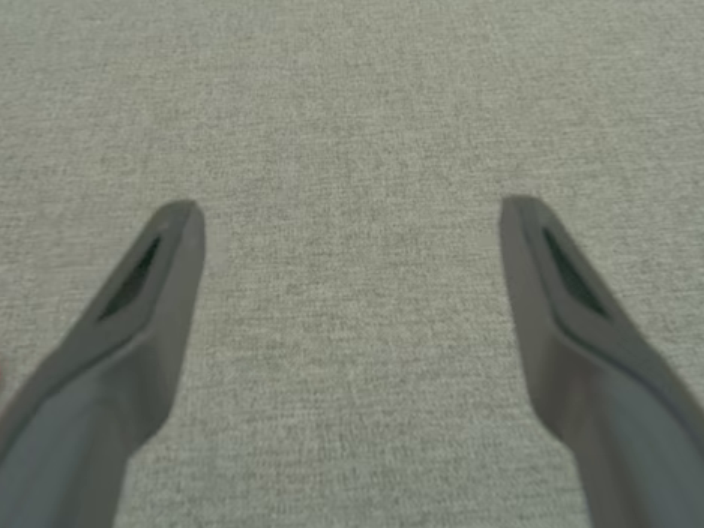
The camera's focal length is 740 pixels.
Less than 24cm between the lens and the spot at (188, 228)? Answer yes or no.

yes

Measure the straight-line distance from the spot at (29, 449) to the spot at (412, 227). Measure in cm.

15.4

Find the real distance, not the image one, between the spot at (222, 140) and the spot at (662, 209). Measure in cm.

13.7

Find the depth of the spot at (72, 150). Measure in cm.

24.3

